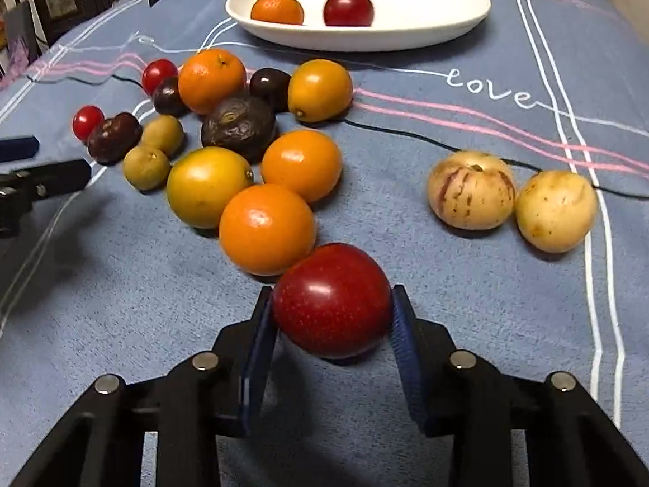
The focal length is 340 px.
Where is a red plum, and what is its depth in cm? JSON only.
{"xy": [335, 299], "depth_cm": 9.7}
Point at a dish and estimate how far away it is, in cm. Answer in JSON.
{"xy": [424, 28], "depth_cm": 20.8}
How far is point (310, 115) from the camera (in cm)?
18.9
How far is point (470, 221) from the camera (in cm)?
13.5
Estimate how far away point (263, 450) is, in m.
0.096
